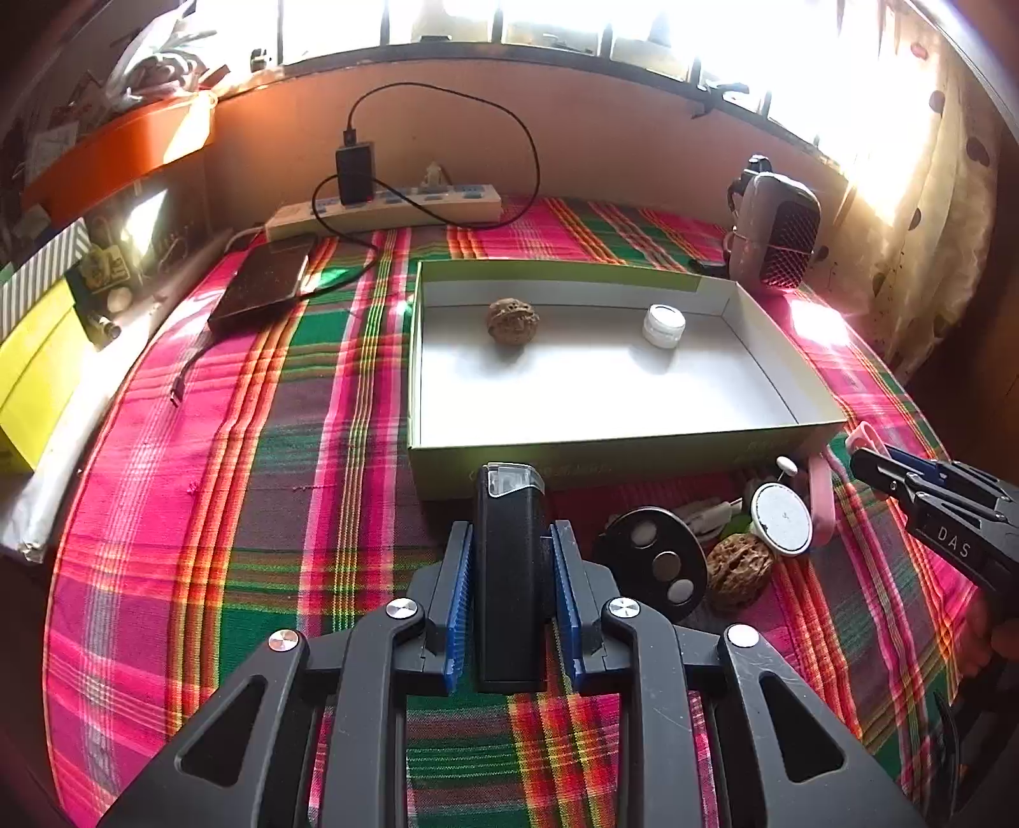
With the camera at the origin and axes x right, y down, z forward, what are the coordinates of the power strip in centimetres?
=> (-4.8, -23.3, 34.8)
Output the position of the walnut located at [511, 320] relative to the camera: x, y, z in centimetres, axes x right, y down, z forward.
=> (0.1, -6.1, 20.9)
